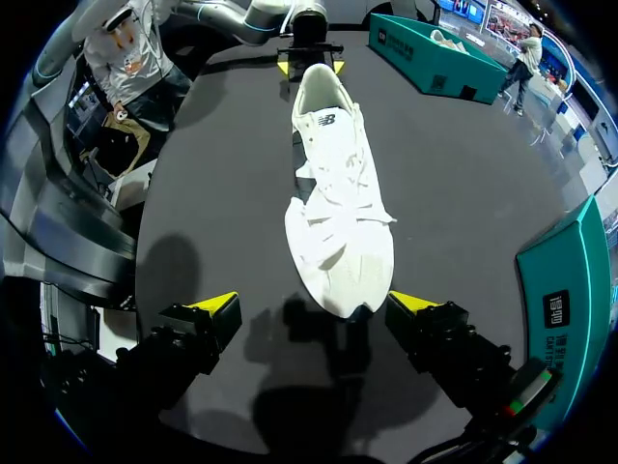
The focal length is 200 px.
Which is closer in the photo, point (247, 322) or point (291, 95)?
point (247, 322)

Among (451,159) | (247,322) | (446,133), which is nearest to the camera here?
(247,322)

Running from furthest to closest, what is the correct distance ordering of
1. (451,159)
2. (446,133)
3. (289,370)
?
1. (446,133)
2. (451,159)
3. (289,370)

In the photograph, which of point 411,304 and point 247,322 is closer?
point 411,304

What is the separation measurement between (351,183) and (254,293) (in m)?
0.160

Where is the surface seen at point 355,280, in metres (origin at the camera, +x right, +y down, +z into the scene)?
(0.034, 0.047, 0.158)

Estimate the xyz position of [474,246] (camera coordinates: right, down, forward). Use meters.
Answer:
(0.225, 0.034, 0.220)

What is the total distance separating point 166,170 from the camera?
31.4cm

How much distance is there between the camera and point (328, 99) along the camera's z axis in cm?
23.1

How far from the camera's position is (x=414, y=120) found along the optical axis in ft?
1.055

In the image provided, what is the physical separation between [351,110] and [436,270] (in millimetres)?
214

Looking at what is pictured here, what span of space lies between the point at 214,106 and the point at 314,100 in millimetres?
299

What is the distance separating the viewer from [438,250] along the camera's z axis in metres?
0.224

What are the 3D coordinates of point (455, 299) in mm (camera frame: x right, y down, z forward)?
(176, 95, 197)

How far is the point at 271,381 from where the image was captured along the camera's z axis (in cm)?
17.6

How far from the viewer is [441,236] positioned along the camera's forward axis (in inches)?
9.10

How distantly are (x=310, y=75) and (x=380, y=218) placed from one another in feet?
0.623

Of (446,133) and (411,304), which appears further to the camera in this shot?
(446,133)

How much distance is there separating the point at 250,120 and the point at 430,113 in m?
0.364

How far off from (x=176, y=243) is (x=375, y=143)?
34.1 centimetres

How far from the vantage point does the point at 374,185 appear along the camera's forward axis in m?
0.187

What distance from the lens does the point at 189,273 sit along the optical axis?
233 millimetres

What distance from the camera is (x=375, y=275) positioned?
15.8cm
